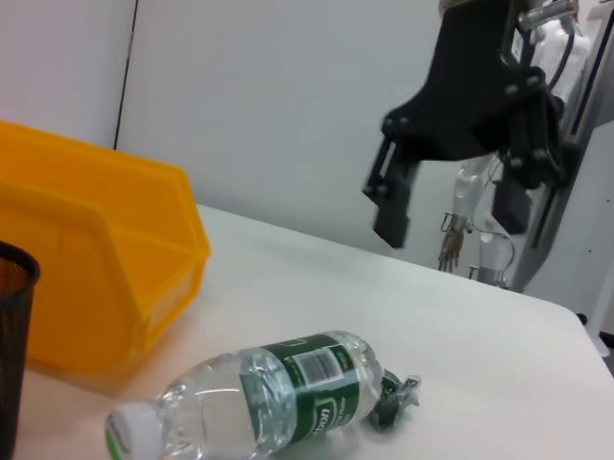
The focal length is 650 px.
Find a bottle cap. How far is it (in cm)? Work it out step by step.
Position in the image: (134, 433)
Edge pixels: (106, 431), (163, 431)
Size in the image = 163 - 106 = 57 px
Real size: about 2.9 cm
Depth = focal length * real size / size in the image = 650 * 2.9 / 57 = 33.1 cm
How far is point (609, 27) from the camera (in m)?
1.94
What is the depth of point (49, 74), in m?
0.67
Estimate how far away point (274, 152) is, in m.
0.85
